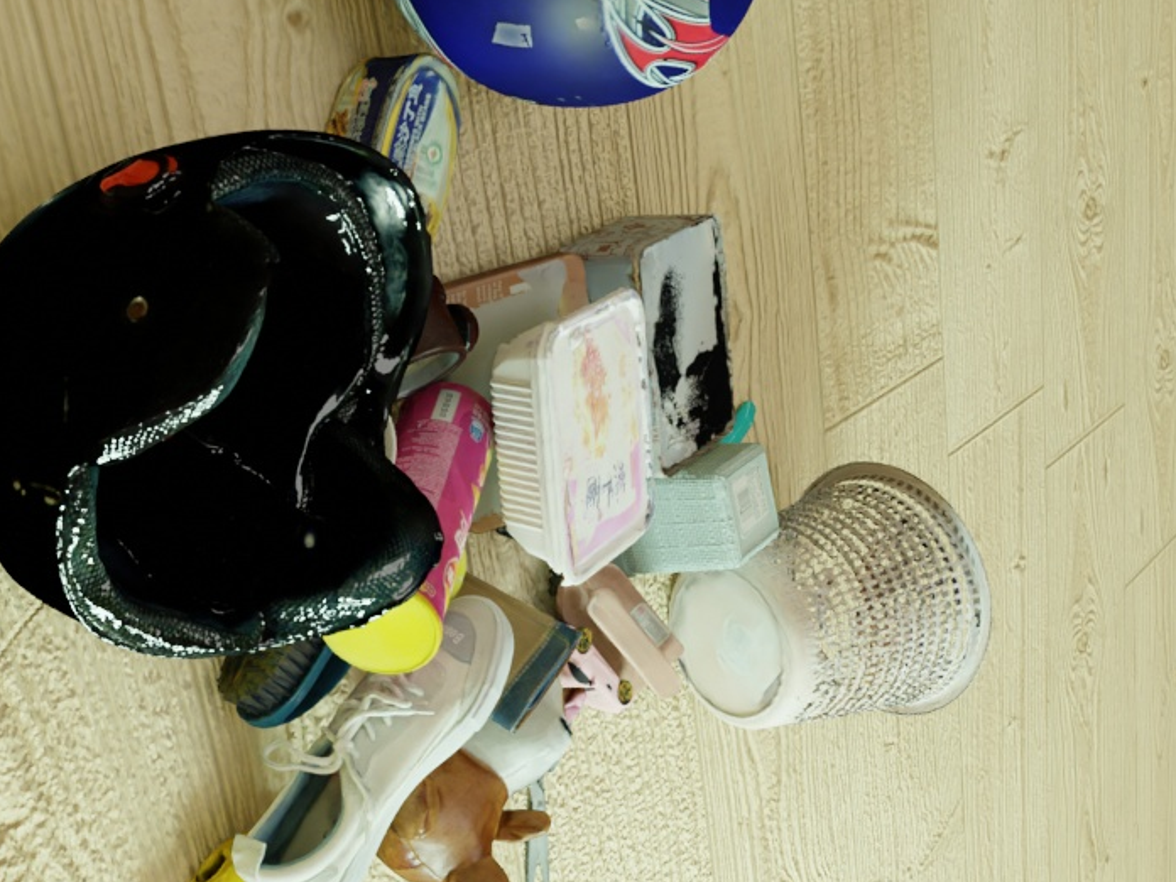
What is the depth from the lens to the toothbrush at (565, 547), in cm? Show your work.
Edge pixels: (504, 532), (643, 528)
Actual size across the view ≈ 10.7 cm
Size in the image = √((643 − 504)² + (532 − 528)²) = 139 px
Focal length ≈ 1550 px
Depth = focal length × actual size / size in the image = 1550 × 10.7 / 139 = 119.3 cm
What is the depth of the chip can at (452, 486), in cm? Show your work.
Edge pixels: (466, 385), (370, 673)
Actual size across the view ≈ 18.7 cm
Size in the image = √((466 − 370)² + (673 − 385)²) = 304 px
Depth = focal length × actual size / size in the image = 1550 × 18.7 / 304 = 95.3 cm
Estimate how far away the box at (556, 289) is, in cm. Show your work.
Edge pixels: (446, 375), (731, 375)
Actual size across the view ≈ 20.6 cm
Size in the image = 731 − 446 = 285 px
Depth = focal length × actual size / size in the image = 1550 × 20.6 / 285 = 112.0 cm
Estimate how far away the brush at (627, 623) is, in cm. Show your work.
Edge pixels: (561, 586), (672, 694)
Actual size across the view ≈ 11.9 cm
Size in the image = √((672 − 561)² + (694 − 586)²) = 155 px
Depth = focal length × actual size / size in the image = 1550 × 11.9 / 155 = 119.0 cm
